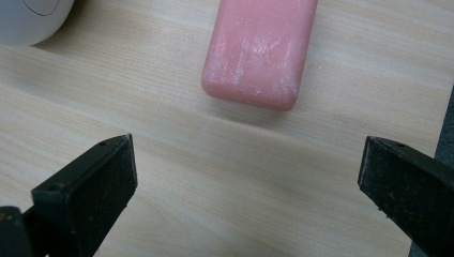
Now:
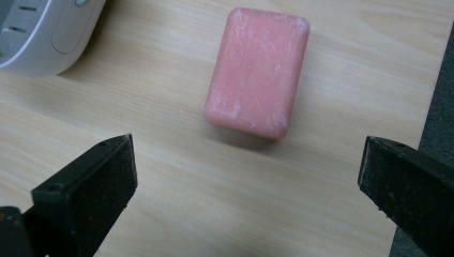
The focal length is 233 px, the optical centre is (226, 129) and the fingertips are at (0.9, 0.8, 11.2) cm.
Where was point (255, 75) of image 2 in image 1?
[260, 34]
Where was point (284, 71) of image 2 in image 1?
[292, 29]
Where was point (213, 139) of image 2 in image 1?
[212, 114]
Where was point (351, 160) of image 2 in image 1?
[368, 134]
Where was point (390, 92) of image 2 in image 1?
[411, 58]
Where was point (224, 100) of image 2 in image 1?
[224, 63]
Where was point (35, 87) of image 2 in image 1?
[14, 61]
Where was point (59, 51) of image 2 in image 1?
[35, 12]
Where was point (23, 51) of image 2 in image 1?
out of view
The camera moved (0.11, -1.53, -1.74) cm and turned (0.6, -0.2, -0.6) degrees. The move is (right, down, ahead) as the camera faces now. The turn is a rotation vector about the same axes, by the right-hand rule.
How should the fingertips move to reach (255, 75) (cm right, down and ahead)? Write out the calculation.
Same point in image 1: (260, 34)
Lens distortion: small
Without the rotation = (260, 34) rotated by (-0.6, 0.2, 0.6) degrees = (262, 37)
Shift in y = 37 - 75 = -38 px
Pixels from centre = 37 - 129 = -92 px
Depth = (focal length * move down - pixels from centre * move ahead) / shift = (233 * (-1.53) - (-92) * (-1.74)) / (-38) = (-356.49 - 160.08) / (-38) = -516.57 / (-38) = 13.6 cm
Right of the camera = (x - centre x) * depth / focal length = (255 - 226) * 13.6 / 233 = 1.7 cm
Down from the camera = (y - centre y) * depth / focal length = (75 - 129) * 13.6 / 233 = -3.2 cm
From the fingertips = (right, down, depth) - fingertips = (1.7, -3.2, 13.6) - (0.9, 0.8, 11.2) = (0.8, -4.0, 2.4) cm
Between the fingers? no
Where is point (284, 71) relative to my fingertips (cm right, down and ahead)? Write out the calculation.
Same point in image 1: (292, 29)
Lens distortion: small
Without the rotation = (292, 29) rotated by (-0.6, 0.2, 0.6) degrees = (294, 32)
Shift in y = 32 - 71 = -39 px
Pixels from centre = 32 - 129 = -97 px
Depth = (focal length * move down - pixels from centre * move ahead) / shift = (233 * (-1.53) - (-97) * (-1.74)) / (-39) = (-356.49 - 168.78) / (-39) = -525.27 / (-39) = 13.5 cm
Right of the camera = (x - centre x) * depth / focal length = (284 - 226) * 13.5 / 233 = 3.4 cm
Down from the camera = (y - centre y) * depth / focal length = (71 - 129) * 13.5 / 233 = -3.4 cm
From the fingertips = (right, down, depth) - fingertips = (3.4, -3.4, 13.5) - (0.9, 0.8, 11.2) = (2.5, -4.2, 2.3) cm
Between the fingers? no
